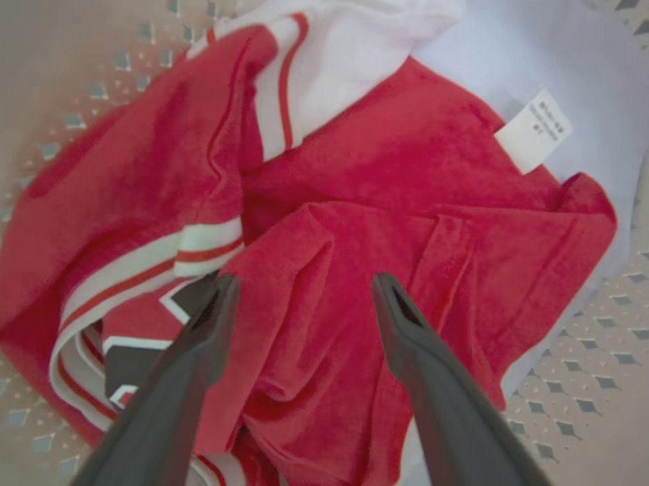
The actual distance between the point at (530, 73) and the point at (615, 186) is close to 6.8 centimetres.
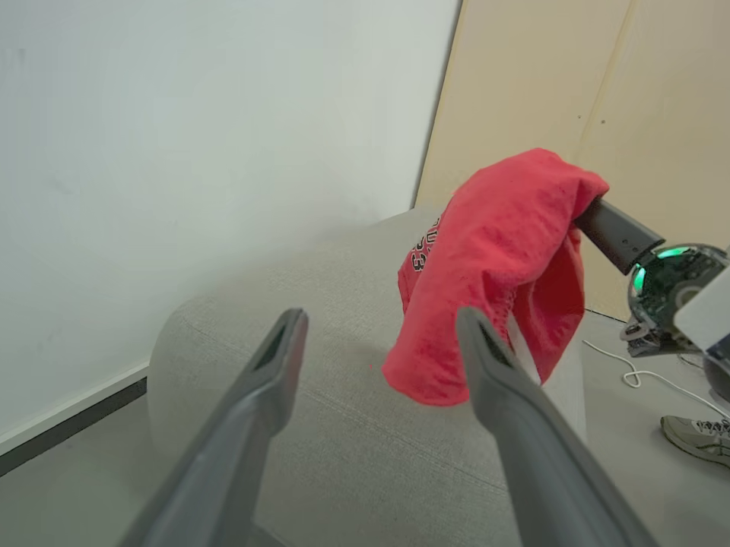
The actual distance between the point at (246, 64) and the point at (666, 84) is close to 137.8 centimetres.
